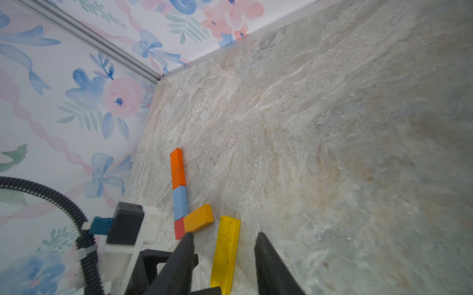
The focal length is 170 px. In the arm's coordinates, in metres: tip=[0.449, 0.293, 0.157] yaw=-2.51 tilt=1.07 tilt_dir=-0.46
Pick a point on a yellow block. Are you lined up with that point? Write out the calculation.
Yellow block: pixel (229, 228)
Where the gripper would land if lowered vertically: (303, 235)
Error right in the image ≈ -0.098 m
Error up in the image ≈ 0.008 m
Image right, in the arm's axes = (cos(yaw), sin(yaw)) = (cos(-2.51), sin(-2.51)) = (-0.807, -0.590)
Image up, in the arm's axes = (-sin(yaw), cos(yaw)) = (0.590, -0.807)
Move = error right × image right + error up × image up = -0.098 × (-0.807, -0.590) + 0.008 × (0.590, -0.807) = (0.084, 0.051) m
Target = tip + move = (0.449, 0.293) + (0.084, 0.051) = (0.533, 0.344) m
Distance to move = √(0.084² + 0.051²) = 0.098 m
Lined up (within 0.02 m)? 0.098 ≥ 0.02, so no
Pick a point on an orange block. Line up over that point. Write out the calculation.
Orange block: pixel (176, 155)
Where the gripper would land if lowered vertically: (303, 235)
Error right in the image ≈ -0.249 m
Error up in the image ≈ 0.150 m
Image right, in the arm's axes = (cos(yaw), sin(yaw)) = (cos(-2.51), sin(-2.51)) = (-0.807, -0.590)
Image up, in the arm's axes = (-sin(yaw), cos(yaw)) = (0.590, -0.807)
Move = error right × image right + error up × image up = -0.249 × (-0.807, -0.590) + 0.150 × (0.590, -0.807) = (0.289, 0.026) m
Target = tip + move = (0.449, 0.293) + (0.289, 0.026) = (0.738, 0.319) m
Distance to move = √(0.289² + 0.026²) = 0.290 m
Lined up before the move (within 0.02 m)? 0.290 ≥ 0.02, so no
